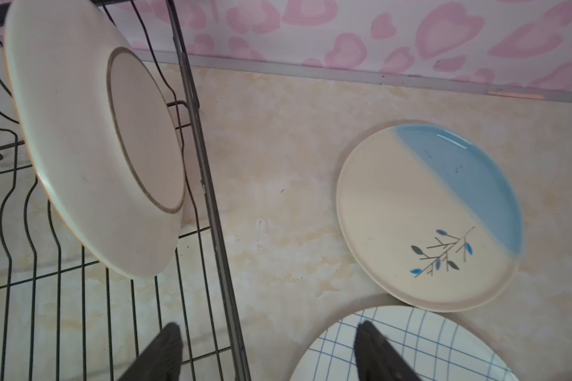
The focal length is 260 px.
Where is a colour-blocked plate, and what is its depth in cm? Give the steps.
Position in the image: (429, 212)
Edge pixels: (371, 276), (489, 158)
Apparent size = sqrt((489 - 371)^2 + (276 - 158)^2) = 167 px
Physical size ≈ 20.5 cm
Distance = focal length * physical size / apparent size = 260 * 20.5 / 167 = 31.9 cm
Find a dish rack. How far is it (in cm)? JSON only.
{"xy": [22, 327], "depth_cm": 29.0}
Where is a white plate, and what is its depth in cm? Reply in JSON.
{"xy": [97, 125], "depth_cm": 15.6}
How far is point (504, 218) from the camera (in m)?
0.300
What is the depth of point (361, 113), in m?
0.362
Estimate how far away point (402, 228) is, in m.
0.305
